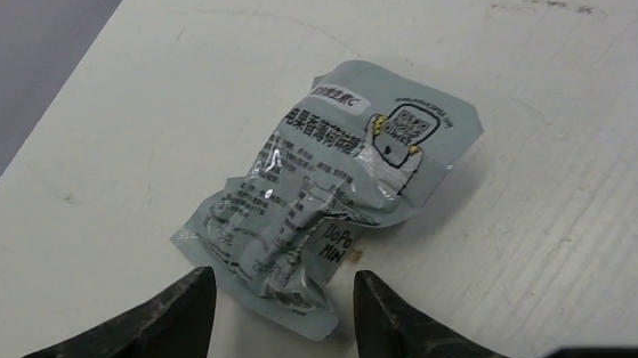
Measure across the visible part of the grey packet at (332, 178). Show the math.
Real size: about 9.3 cm
Opposite edges: (239, 301), (408, 79)
Size in pixels = sqrt((408 - 239)^2 + (301 - 79)^2) = 279 px
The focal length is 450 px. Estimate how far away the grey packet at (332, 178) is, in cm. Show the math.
Distance = focal length * real size / size in pixels = 450 * 9.3 / 279 = 15.0 cm
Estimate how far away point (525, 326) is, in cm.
12.8
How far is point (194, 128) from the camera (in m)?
0.209
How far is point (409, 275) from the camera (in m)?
0.147
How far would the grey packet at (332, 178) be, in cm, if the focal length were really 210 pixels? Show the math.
Distance = focal length * real size / size in pixels = 210 * 9.3 / 279 = 7.0 cm
